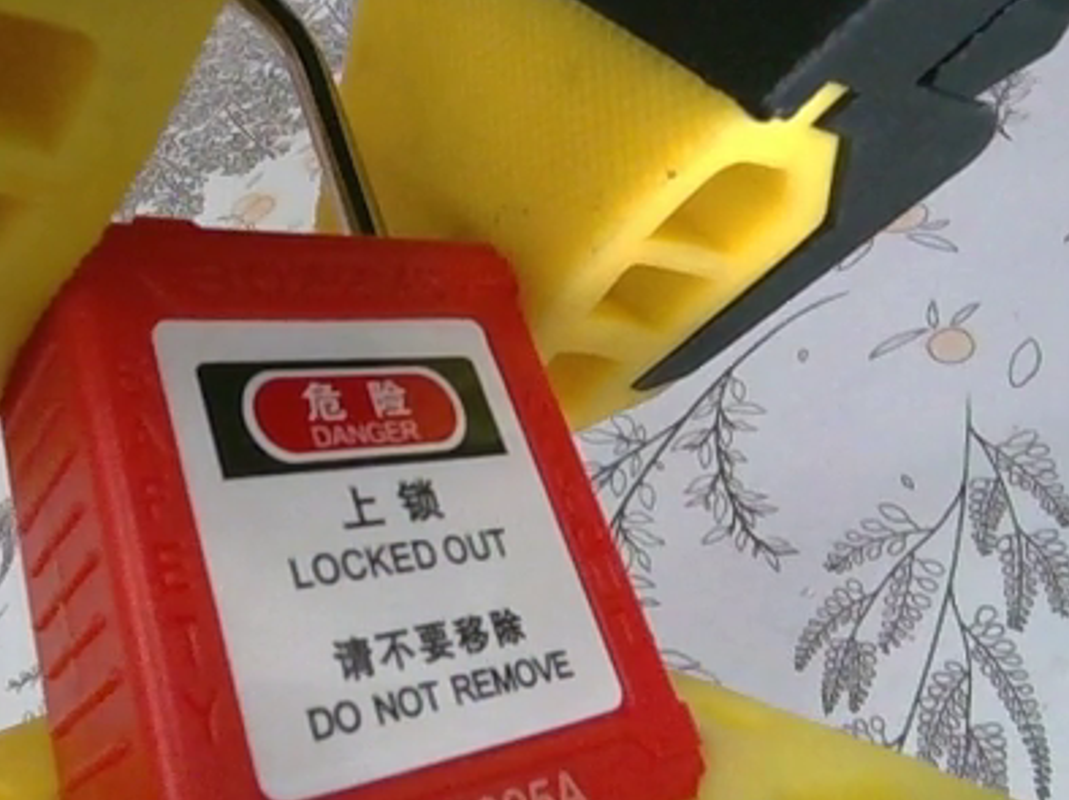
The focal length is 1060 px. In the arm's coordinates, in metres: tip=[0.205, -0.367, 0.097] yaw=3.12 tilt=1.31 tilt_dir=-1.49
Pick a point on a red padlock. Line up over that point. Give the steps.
Red padlock: at (351, 619)
Going straight down, the gripper lands at: (403, 732)
Error right in the picture ≈ 0.007 m, ignoring height (the point only appears left of the landing spot because of the viewpoint)
Error up in the picture ≈ -0.009 m, ignoring height (the point only appears above the landing spot because of the viewpoint)
Picture right, in the arm's axes = (cos(yaw), sin(yaw)) = (cos(3.12), sin(3.12)) = (-1.000, 0.022)
Picture up, in the arm's axes = (-sin(yaw), cos(yaw)) = (-0.022, -1.000)
Move = error right × picture right + error up × picture up = 0.007 × (-1.000, 0.022) + (-0.009) × (-0.022, -1.000) = (-0.007, 0.009) m
New position = tip + move = (0.205, -0.367) + (-0.007, 0.009) = (0.198, -0.358) m
Distance to move = √((-0.007)² + 0.009²) = 0.011 m
Lined up before the move (within 0.02 m)? 0.011 < 0.02, so yes
